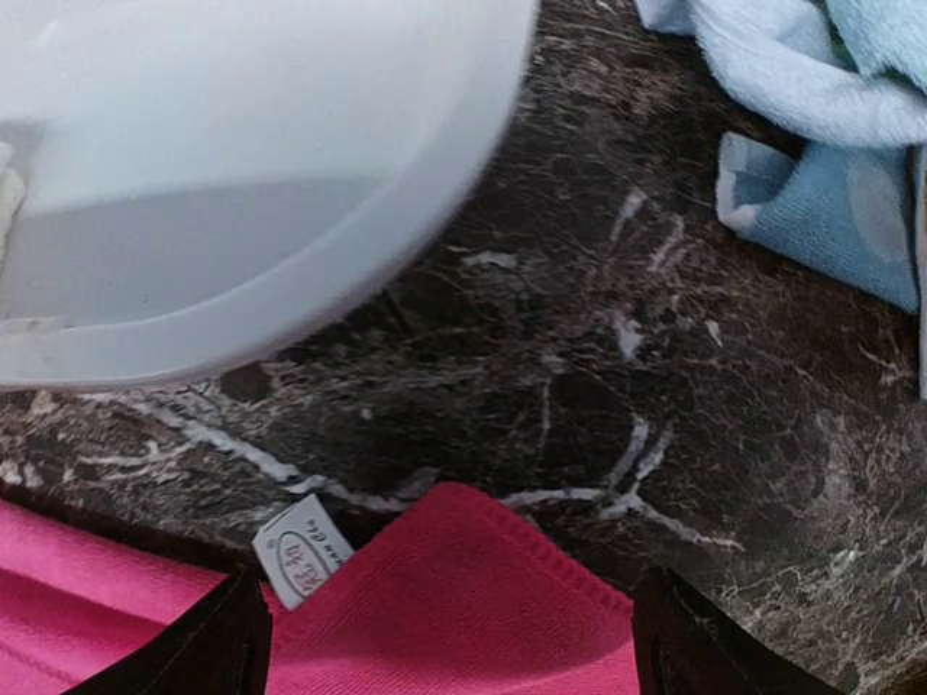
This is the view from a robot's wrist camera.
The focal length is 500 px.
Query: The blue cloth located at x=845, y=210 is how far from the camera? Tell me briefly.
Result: That's 13.2 centimetres.
